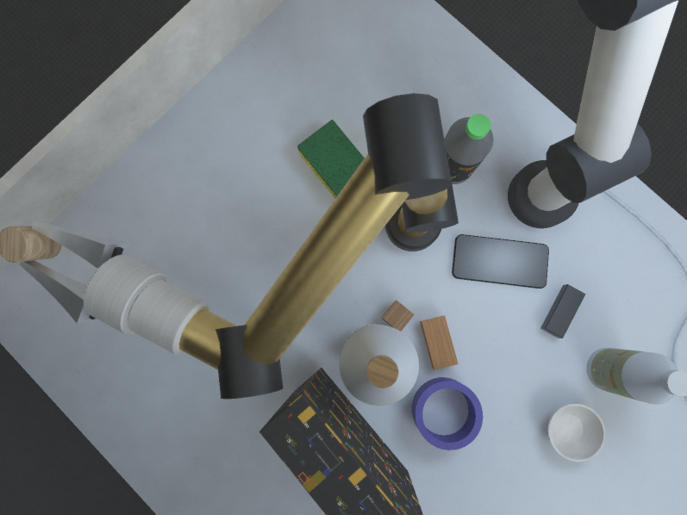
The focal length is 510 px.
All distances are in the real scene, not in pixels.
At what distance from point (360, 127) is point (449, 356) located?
39.1 cm

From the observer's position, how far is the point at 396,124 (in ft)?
1.34

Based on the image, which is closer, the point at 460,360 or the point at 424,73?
the point at 460,360

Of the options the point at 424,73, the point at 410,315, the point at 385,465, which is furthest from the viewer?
the point at 424,73

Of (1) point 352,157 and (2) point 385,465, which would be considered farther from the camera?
(1) point 352,157

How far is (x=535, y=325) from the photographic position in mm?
792

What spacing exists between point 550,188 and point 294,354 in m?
0.45

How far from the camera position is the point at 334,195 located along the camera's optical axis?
0.80m

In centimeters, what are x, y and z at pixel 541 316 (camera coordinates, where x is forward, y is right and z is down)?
(79.4, 30.8, 9.2)

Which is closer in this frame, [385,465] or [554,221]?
[385,465]

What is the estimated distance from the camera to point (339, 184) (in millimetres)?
786

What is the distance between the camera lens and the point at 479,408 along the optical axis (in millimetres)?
733

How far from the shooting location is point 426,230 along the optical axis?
2.161 feet

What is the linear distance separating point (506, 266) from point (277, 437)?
1.534 feet

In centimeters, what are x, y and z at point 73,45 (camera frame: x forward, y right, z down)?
(180.7, -95.7, -75.3)

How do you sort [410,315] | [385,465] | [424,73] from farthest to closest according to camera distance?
[424,73] > [410,315] > [385,465]

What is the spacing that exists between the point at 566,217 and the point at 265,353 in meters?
0.52

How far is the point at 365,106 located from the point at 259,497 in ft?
2.09

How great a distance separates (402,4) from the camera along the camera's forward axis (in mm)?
863

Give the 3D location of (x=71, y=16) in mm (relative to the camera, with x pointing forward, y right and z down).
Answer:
(1821, -970, -861)

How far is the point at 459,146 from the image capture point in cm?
69.3

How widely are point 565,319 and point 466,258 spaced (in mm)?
173

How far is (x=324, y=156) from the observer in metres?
0.79
